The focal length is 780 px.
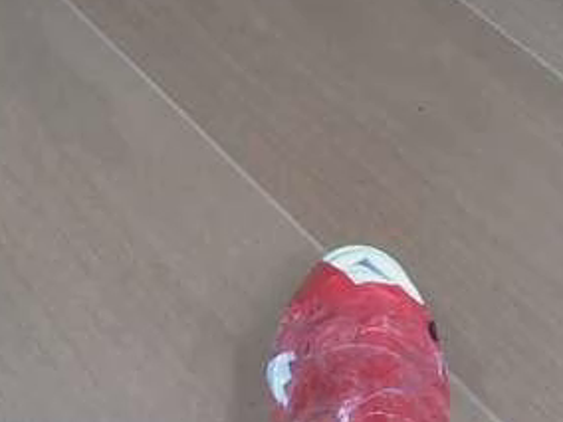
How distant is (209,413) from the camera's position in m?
0.234

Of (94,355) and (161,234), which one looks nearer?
(94,355)

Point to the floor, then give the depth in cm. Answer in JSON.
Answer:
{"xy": [46, 214], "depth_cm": 27.3}

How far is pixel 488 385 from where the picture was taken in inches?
9.65

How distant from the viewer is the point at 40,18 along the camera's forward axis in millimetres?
328

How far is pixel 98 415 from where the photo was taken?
232mm

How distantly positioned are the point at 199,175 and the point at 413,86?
0.321ft

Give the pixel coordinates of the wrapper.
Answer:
[365, 393]

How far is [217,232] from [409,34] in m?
0.131

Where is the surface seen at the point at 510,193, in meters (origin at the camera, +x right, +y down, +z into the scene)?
(0.087, -0.006, 0.292)

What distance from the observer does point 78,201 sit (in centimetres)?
27.7

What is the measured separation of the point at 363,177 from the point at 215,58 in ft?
0.265

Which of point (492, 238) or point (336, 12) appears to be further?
point (336, 12)

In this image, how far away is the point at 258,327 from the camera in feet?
0.828

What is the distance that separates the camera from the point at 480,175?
0.973 ft

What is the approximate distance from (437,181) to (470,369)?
0.078 metres

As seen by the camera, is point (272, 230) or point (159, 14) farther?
point (159, 14)

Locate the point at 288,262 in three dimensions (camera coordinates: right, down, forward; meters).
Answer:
(0.003, 0.018, 0.268)

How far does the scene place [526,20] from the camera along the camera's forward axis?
1.145ft
